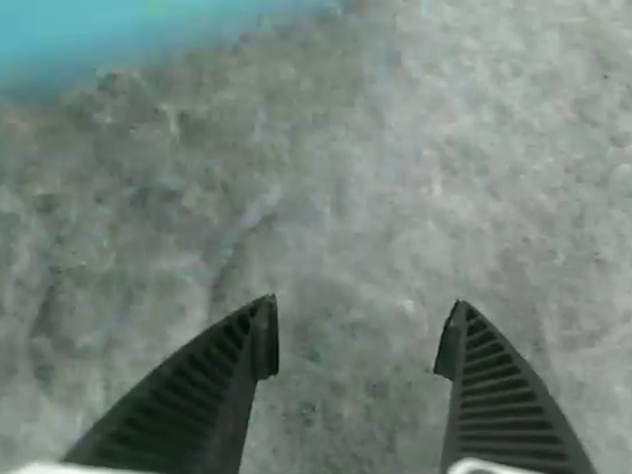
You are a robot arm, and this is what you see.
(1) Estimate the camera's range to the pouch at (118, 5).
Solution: 16.3 cm.
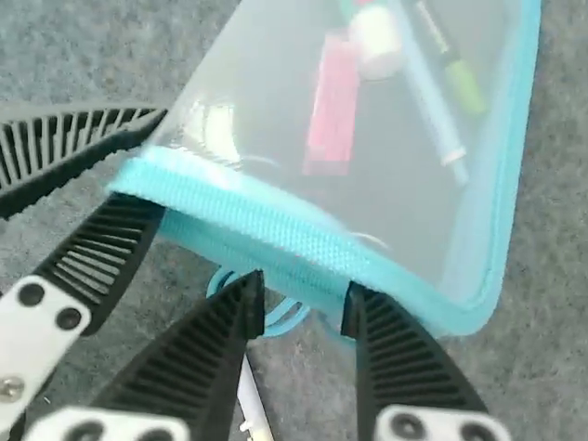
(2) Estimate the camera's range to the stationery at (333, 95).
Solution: 21.5 cm.
